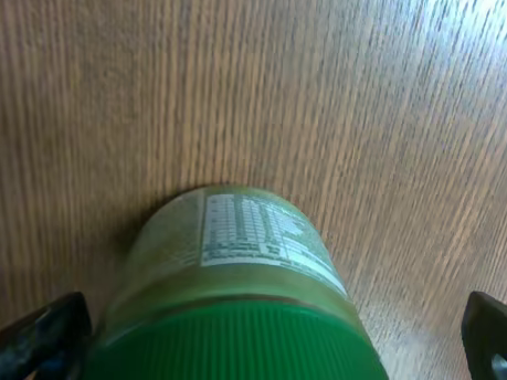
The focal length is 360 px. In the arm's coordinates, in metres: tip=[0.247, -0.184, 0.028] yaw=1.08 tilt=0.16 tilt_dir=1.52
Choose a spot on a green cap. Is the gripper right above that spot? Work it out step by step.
Green cap: pixel (240, 339)
Where the gripper would land: (264, 237)
Error right in the picture ≈ -0.010 m
Error up in the picture ≈ 0.022 m (as if seen from straight overhead; perspective puts the point's pixel below the landing spot)
Picture right, in the arm's axes = (cos(yaw), sin(yaw)) = (cos(1.08), sin(1.08)) = (0.471, 0.882)
Picture up, in the arm's axes = (-sin(yaw), cos(yaw)) = (-0.882, 0.471)
Move = error right × picture right + error up × picture up = -0.010 × (0.471, 0.882) + 0.022 × (-0.882, 0.471) = (-0.024, 0.002) m
Goal = tip + move = (0.247, -0.184) + (-0.024, 0.002) = (0.223, -0.182) m
Distance to move = √((-0.024)² + 0.002²) = 0.024 m
Lined up (within 0.02 m)? 0.024 ≥ 0.02, so no
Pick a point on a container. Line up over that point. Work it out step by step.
Container: pixel (232, 307)
Where the gripper would land: (264, 237)
Error right in the picture ≈ -0.012 m
Error up in the picture ≈ 0.022 m (as if seen from straight overhead; perspective puts the point's pixel below the landing spot)
Picture right, in the arm's axes = (cos(yaw), sin(yaw)) = (cos(1.08), sin(1.08)) = (0.471, 0.882)
Picture up, in the arm's axes = (-sin(yaw), cos(yaw)) = (-0.882, 0.471)
Move = error right × picture right + error up × picture up = -0.012 × (0.471, 0.882) + 0.022 × (-0.882, 0.471) = (-0.025, 0.000) m
Goal = tip + move = (0.247, -0.184) + (-0.025, 0.000) = (0.222, -0.184) m
Distance to move = √((-0.025)² + 0.000²) = 0.025 m
Lined up before the move (within 0.02 m)? 0.025 ≥ 0.02, so no
